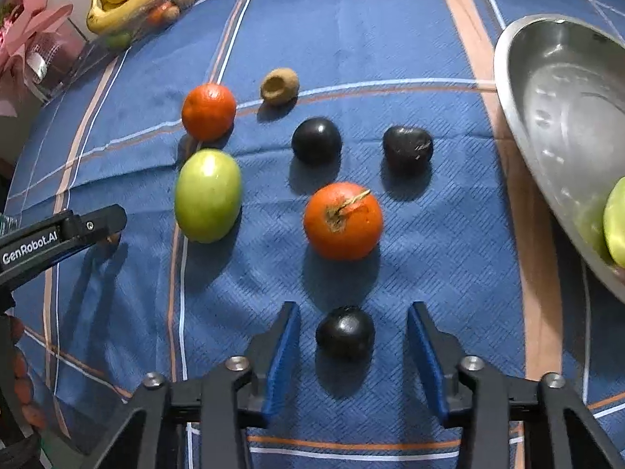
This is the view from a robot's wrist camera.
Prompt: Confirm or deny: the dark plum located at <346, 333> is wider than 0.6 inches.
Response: Yep

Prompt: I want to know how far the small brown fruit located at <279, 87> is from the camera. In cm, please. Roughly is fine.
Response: 16 centimeters.

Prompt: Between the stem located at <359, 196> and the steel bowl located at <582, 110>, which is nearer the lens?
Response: Going with the stem.

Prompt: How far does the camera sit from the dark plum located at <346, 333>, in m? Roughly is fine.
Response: Around 0.12 meters.

